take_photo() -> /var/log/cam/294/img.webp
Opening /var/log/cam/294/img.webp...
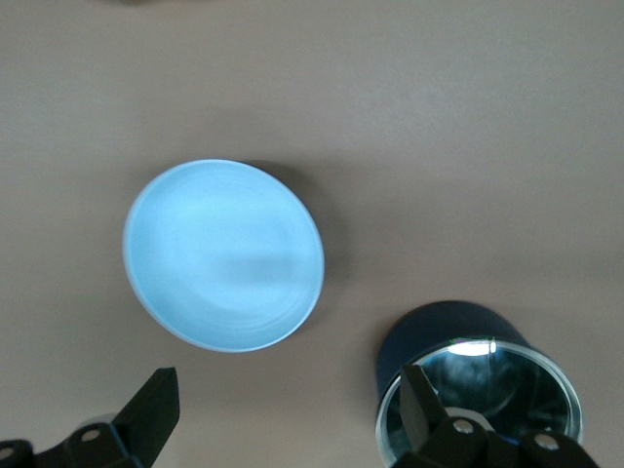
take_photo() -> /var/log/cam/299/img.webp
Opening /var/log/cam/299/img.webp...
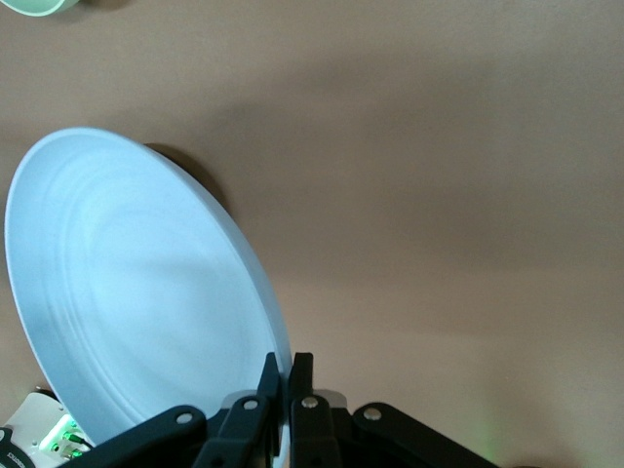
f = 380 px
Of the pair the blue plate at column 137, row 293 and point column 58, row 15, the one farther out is point column 58, row 15.
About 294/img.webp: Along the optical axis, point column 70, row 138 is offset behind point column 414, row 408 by 247 mm.
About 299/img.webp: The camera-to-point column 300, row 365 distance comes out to 146 mm.
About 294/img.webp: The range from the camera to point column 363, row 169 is 359 mm.
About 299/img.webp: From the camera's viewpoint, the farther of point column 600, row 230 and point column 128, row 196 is point column 600, row 230.
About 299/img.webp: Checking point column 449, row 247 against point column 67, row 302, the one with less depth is point column 67, row 302.
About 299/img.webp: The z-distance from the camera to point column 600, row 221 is 368 mm.
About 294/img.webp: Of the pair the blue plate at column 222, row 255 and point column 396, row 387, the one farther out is the blue plate at column 222, row 255.
